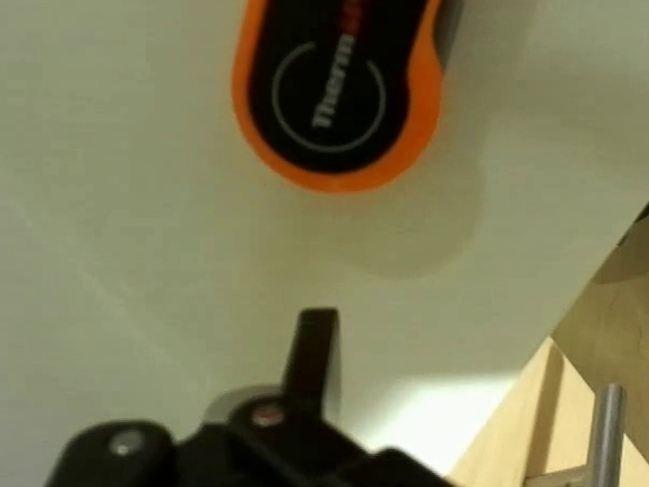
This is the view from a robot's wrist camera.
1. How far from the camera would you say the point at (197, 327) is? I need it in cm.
Looks like 19.8 cm.
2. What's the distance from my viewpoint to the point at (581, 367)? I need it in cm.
76.1 cm, roughly.
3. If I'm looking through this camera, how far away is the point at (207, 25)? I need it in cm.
Close to 16.6 cm.
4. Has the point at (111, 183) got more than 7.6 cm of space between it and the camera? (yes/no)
yes
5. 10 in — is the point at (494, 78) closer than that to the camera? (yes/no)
yes
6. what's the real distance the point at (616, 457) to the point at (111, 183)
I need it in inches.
About 7.5 in apart.
